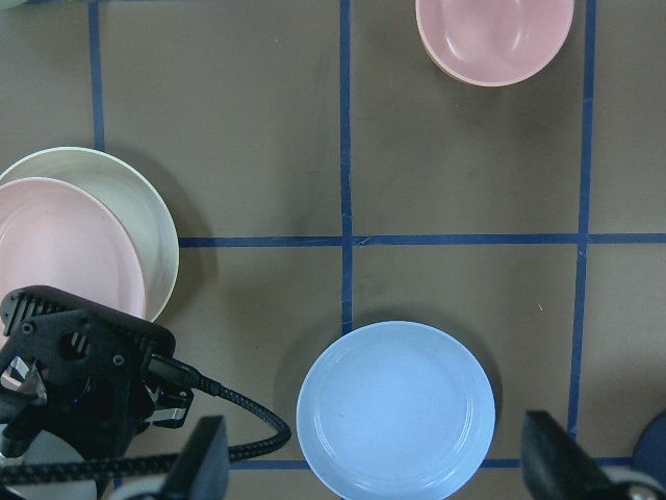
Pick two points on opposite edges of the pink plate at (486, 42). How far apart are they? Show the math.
Actual span ≈ 12.0 cm
Edges: (424, 43), (562, 43)
Span in the image = 562 - 424 = 138 px
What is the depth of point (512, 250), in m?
0.493
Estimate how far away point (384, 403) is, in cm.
50.9
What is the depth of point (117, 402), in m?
0.261
